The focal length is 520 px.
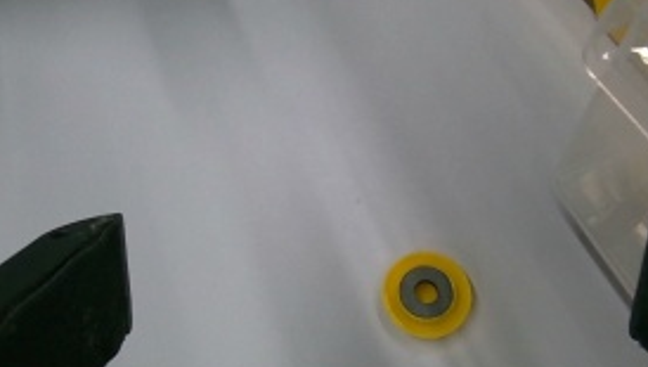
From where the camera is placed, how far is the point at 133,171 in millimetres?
213

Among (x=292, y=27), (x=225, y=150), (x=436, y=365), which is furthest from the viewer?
(x=292, y=27)

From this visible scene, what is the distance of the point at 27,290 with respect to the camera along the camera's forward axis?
64 mm

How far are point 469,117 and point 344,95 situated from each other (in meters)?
0.053

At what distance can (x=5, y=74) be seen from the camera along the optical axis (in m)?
0.246

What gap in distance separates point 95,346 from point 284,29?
0.629 feet

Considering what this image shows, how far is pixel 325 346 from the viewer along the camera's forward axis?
0.173 m

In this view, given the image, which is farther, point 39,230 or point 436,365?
point 39,230

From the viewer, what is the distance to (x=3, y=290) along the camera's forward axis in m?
0.064

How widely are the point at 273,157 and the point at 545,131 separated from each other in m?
0.109

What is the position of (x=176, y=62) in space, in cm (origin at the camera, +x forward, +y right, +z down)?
(23.9, -6.8, -5.6)

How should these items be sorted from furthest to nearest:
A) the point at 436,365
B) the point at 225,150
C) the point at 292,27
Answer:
the point at 292,27, the point at 225,150, the point at 436,365

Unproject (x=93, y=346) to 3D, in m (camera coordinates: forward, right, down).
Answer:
(0.077, -0.035, 0.025)

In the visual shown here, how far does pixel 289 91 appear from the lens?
8.88 inches

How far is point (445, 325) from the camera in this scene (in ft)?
0.551

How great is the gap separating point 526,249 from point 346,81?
4.00 inches

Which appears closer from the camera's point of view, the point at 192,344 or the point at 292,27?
the point at 192,344

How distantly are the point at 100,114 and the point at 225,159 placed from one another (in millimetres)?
65

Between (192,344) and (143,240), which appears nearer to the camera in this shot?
(192,344)

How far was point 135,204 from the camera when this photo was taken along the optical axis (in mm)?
206

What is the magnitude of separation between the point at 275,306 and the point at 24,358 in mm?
123

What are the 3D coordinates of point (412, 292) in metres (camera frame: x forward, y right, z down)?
(0.173, 0.030, 0.037)

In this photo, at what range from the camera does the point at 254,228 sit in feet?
0.645
